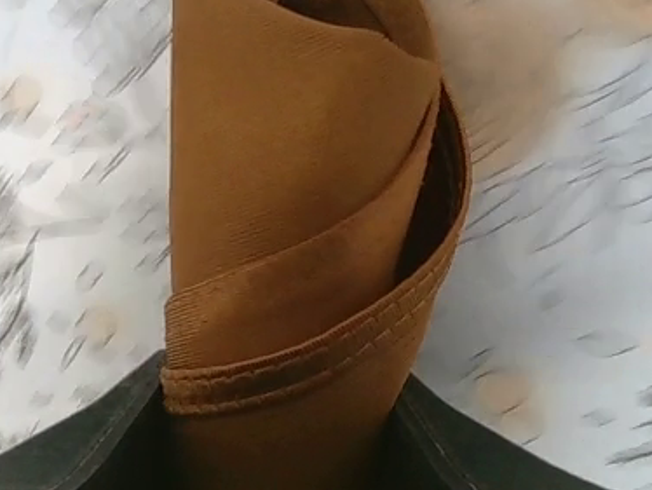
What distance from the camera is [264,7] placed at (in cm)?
9.9

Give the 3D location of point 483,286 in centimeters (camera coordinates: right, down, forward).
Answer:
(3.2, 0.9, 14.3)

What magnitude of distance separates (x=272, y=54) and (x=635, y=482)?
0.122 m

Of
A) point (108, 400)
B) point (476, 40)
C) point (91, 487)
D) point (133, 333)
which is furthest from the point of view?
point (133, 333)

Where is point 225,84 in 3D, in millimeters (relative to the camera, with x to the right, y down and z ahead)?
(-15, -24, 102)

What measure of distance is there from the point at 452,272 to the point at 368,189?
0.046 meters

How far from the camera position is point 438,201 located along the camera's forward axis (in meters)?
0.124

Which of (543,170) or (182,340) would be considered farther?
(543,170)

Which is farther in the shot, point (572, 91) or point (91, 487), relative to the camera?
point (572, 91)

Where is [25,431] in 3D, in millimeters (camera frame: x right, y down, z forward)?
(-80, 50, 174)

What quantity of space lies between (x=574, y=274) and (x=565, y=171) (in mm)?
21

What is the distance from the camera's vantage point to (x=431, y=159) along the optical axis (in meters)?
0.124

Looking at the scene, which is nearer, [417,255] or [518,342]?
[417,255]

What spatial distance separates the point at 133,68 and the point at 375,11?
5.6 cm

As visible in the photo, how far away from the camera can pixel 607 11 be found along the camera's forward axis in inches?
4.89

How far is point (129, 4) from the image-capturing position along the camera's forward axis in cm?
13.5

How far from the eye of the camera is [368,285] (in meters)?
0.109

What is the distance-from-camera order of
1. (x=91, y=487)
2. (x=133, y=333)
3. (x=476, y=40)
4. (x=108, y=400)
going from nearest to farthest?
1. (x=91, y=487)
2. (x=108, y=400)
3. (x=476, y=40)
4. (x=133, y=333)

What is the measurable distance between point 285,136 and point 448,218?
0.125 feet

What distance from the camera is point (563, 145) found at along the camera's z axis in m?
0.132

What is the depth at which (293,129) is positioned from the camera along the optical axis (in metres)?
0.100

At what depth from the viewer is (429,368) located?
15.1cm

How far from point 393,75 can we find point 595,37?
4.7 centimetres
